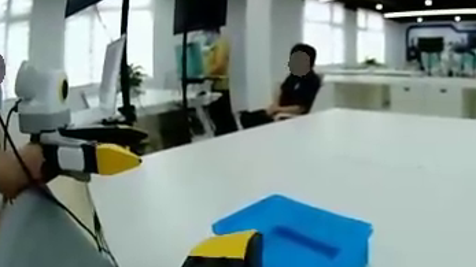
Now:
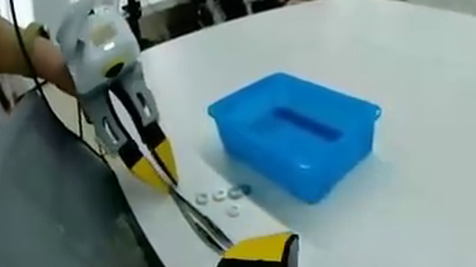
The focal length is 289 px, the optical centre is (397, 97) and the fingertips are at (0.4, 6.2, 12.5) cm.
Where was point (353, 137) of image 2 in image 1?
[349, 253]
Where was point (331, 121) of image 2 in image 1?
[328, 239]
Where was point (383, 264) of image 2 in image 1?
out of view
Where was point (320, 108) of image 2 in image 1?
[316, 228]
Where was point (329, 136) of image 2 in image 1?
[328, 252]
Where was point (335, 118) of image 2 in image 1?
[331, 237]
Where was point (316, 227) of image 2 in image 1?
out of view
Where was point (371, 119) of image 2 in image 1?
[364, 236]
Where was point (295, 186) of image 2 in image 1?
out of view
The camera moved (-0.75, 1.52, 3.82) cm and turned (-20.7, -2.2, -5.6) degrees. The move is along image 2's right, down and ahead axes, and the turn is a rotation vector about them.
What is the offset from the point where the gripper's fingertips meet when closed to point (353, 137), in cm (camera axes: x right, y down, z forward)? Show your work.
Same point in image 1: (349, 253)
Lens distortion: too large to triangulate
Depth by eye ≈ 26.9 cm
Right of the camera = (x − centre x) × depth ÷ focal length = (353 − 397) × 26.9 ÷ 289 = -4.1 cm
Down from the camera = (y − centre y) × depth ÷ focal length = (137 − 97) × 26.9 ÷ 289 = 3.7 cm
Offset = (right, down, depth) − fingertips = (-4.1, 3.7, 26.9) − (0.4, 6.2, 12.5) = (-4.5, -2.5, 14.4) cm
Is that point where the fingertips would close? no
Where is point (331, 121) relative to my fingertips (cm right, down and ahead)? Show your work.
Same point in image 1: (328, 239)
Lens distortion: too large to triangulate
Depth by eye ≈ 34.0 cm
Right of the camera = (x − centre x) × depth ÷ focal length = (331 − 397) × 34.0 ÷ 289 = -7.8 cm
Down from the camera = (y − centre y) × depth ÷ focal length = (121 − 97) × 34.0 ÷ 289 = 2.8 cm
Offset = (right, down, depth) − fingertips = (-7.8, 2.8, 34.0) − (0.4, 6.2, 12.5) = (-8.2, -3.4, 21.5) cm
Is that point where the fingertips would close? no
